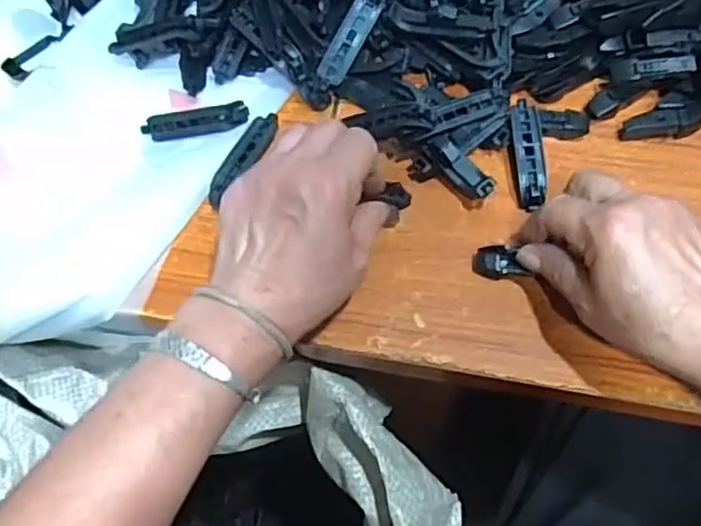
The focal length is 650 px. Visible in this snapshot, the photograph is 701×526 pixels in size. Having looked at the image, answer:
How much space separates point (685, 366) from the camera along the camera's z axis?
12.08 inches

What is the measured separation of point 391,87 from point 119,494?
12.06 inches

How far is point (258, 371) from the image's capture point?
0.323 meters

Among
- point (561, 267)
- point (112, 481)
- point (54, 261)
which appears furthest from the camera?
point (54, 261)

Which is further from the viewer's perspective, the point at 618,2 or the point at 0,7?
the point at 0,7

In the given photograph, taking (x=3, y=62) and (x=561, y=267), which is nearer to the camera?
(x=561, y=267)

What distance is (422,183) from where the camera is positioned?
1.450 ft

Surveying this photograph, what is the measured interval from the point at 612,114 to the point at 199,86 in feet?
0.958

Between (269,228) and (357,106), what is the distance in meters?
0.169

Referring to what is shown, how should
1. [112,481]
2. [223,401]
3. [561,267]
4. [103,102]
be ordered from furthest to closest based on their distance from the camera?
[103,102], [561,267], [223,401], [112,481]

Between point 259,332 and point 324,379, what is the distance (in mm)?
115

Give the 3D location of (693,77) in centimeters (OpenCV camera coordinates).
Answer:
(23.1, -12.5, 43.4)

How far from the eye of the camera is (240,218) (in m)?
0.345

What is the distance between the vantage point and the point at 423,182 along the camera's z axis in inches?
17.41

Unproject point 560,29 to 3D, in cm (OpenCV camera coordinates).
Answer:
(14.6, -16.3, 44.9)

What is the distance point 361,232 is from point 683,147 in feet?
0.777

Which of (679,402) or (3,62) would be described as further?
(3,62)

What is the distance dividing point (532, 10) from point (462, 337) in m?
0.248

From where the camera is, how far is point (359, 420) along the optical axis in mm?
412

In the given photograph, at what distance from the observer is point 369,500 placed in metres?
0.428

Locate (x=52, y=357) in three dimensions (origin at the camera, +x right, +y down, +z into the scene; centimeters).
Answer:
(-23.2, 7.3, 51.7)

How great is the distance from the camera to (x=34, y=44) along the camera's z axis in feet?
1.590

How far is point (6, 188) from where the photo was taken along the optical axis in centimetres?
43.5
